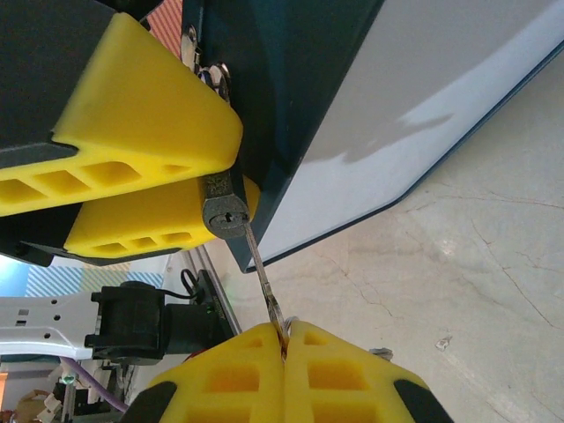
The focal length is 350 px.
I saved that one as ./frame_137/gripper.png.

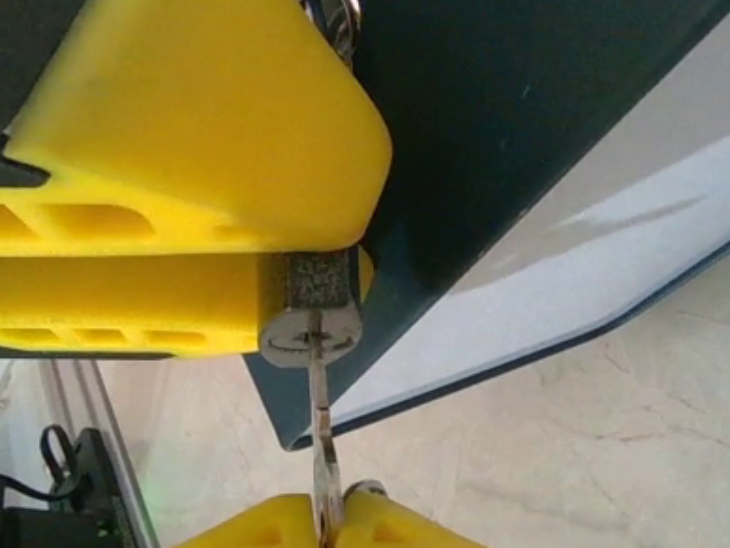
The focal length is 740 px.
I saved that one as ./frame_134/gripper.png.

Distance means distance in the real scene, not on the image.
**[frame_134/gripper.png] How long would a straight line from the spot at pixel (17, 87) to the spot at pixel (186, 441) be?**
38.7cm

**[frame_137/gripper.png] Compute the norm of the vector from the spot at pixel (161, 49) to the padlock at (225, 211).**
4.2cm

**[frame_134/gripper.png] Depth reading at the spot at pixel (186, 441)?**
42.2cm

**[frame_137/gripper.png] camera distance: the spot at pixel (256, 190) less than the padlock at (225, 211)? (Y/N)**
N

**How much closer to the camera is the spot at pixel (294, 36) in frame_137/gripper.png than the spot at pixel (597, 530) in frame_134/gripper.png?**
14.7cm

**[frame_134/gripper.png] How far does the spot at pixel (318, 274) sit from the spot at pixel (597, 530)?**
18.7cm

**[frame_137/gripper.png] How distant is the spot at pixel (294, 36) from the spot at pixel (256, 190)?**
5.0cm

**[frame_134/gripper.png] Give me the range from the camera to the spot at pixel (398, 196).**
10.7cm

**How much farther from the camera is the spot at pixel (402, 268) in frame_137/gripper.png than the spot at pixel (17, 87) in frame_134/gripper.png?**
16.2cm

